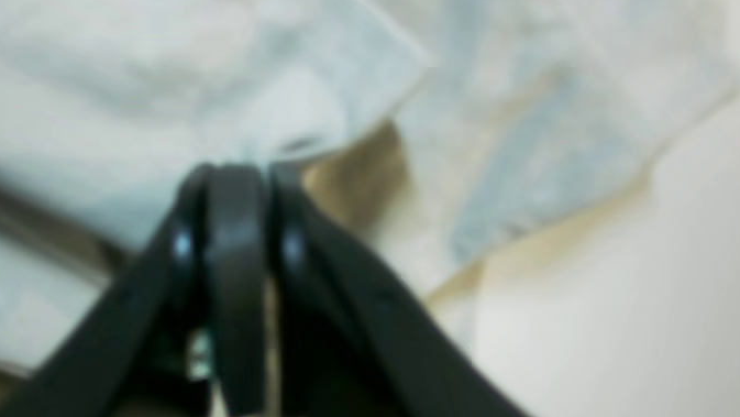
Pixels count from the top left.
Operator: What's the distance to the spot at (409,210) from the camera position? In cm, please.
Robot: About 13.6 centimetres from the camera.
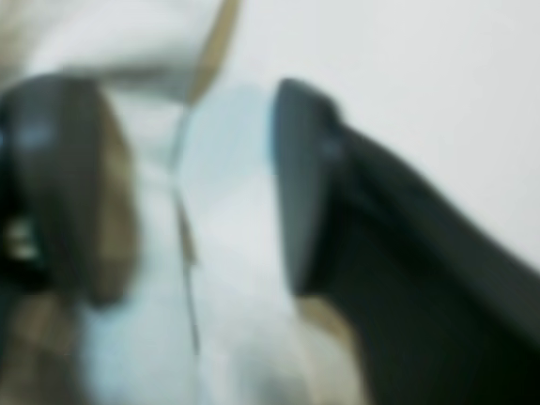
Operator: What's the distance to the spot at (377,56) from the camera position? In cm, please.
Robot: About 11.7 centimetres from the camera.
